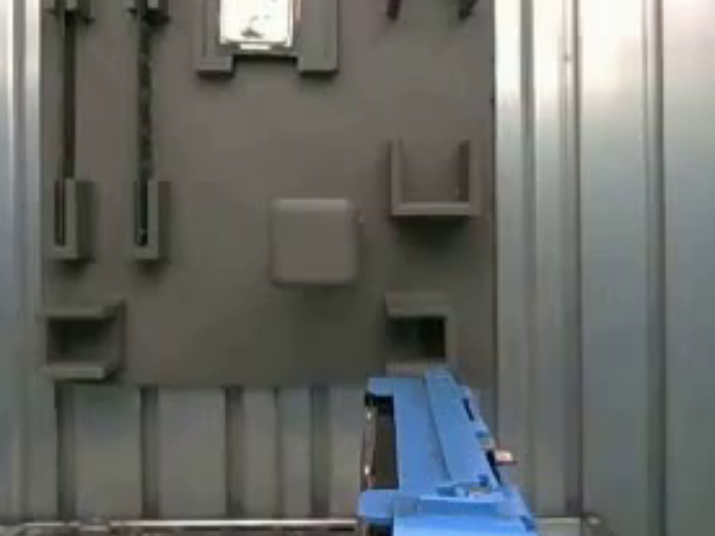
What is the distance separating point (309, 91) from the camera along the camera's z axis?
46.9cm

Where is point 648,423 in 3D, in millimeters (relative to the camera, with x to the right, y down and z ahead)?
(138, 73, 485)

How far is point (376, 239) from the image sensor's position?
475 mm

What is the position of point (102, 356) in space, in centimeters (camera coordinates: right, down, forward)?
(-11.3, 3.9, 45.9)

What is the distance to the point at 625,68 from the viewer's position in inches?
18.80

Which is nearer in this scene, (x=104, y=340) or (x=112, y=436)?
(x=104, y=340)

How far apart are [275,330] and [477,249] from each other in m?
0.101

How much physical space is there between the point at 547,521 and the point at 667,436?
0.230 ft

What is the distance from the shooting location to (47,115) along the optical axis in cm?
47.1

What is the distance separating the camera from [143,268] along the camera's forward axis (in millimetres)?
475

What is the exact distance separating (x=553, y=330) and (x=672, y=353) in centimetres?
5.8

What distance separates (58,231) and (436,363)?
17.7 centimetres

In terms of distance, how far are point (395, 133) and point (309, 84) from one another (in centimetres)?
4.5

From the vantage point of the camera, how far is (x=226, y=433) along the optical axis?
19.19 inches

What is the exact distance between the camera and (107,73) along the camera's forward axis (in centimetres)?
46.9

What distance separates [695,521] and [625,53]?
225 millimetres

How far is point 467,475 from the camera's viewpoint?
0.161 m

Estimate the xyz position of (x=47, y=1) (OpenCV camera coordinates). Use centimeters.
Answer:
(-13.6, -11.8, 44.9)

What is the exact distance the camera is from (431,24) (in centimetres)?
47.0
